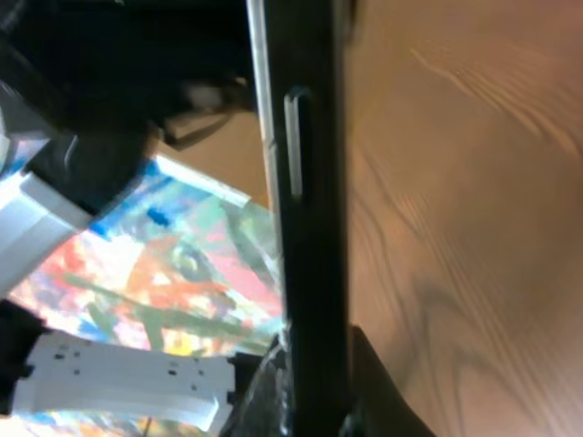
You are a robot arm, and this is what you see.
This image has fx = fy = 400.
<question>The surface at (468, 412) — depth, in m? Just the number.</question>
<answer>0.36</answer>
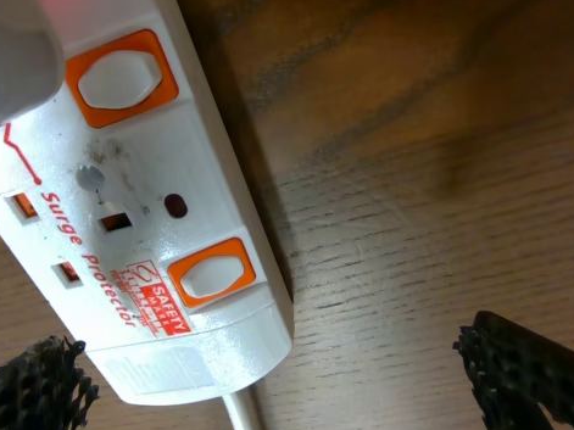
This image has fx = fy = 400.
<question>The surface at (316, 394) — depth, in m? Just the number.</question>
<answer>0.16</answer>
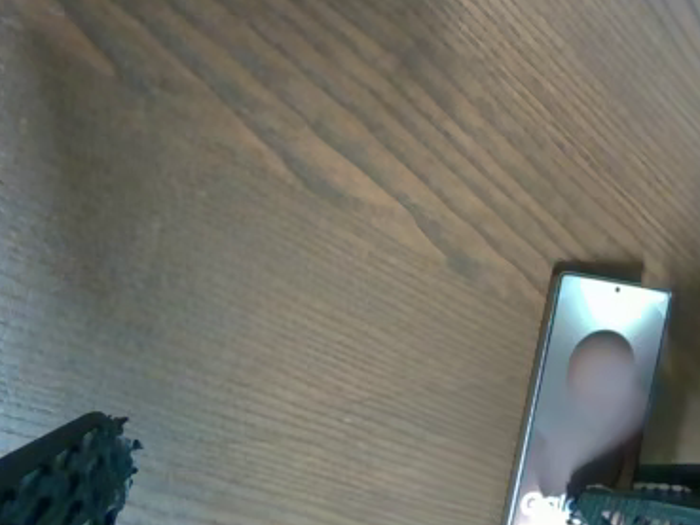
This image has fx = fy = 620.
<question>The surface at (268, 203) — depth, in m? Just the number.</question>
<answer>0.25</answer>
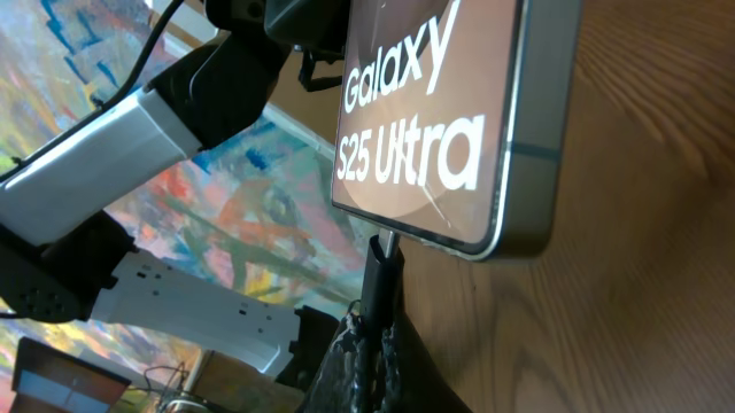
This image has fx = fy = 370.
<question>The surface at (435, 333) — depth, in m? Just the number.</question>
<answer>0.49</answer>
